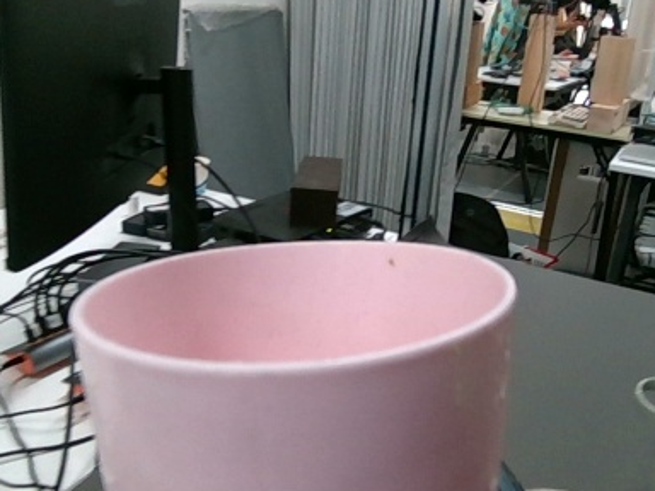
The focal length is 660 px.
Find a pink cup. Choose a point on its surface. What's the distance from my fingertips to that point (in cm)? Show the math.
Where the fingertips would meet: at (328, 478), depth ≈ 16.4 cm
Pink cup: at (306, 427), depth ≈ 8.2 cm
Ahead = object depth - fingertip depth = 8.2 - 16.4 = -8.2 cm
Right of the fingertips ≈ 0.2 cm
Down from the fingertips ≈ -3.8 cm
Distance = √(ahead² + right² + down²) = √((-8.2)² + 0.2² + (-3.8)²) = 9.0 cm
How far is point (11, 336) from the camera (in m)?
0.824
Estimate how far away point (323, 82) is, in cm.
252.3
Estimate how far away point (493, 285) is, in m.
0.119
